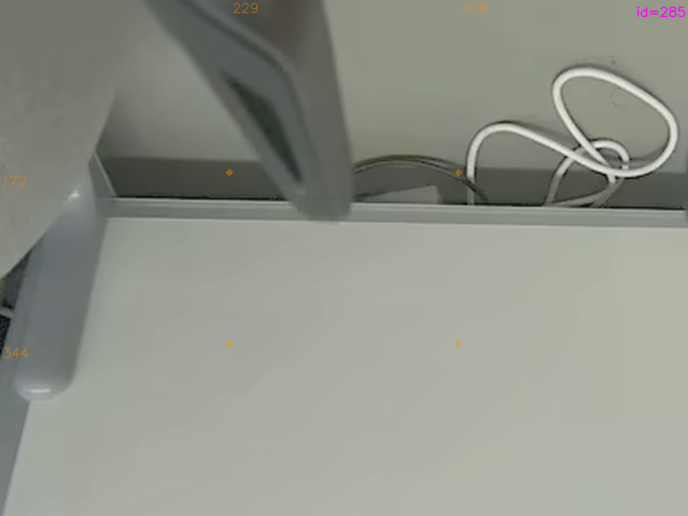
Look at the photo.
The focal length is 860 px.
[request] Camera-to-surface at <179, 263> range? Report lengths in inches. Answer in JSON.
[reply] {"result_in": 28.0}
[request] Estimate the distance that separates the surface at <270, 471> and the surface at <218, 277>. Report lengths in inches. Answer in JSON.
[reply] {"result_in": 6.6}
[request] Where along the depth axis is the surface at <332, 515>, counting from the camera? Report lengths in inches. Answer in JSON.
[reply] {"result_in": 23.3}
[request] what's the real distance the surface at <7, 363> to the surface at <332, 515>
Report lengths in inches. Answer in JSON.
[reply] {"result_in": 10.4}
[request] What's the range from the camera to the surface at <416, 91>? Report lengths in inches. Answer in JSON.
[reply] {"result_in": 27.9}
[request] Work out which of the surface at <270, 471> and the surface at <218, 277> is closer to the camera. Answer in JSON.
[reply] {"result": "surface at <270, 471>"}
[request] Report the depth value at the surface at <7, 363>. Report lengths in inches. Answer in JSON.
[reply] {"result_in": 26.4}
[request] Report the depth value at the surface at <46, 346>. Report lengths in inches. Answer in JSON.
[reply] {"result_in": 26.3}
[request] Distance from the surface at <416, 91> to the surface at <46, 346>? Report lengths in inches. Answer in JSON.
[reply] {"result_in": 13.4}
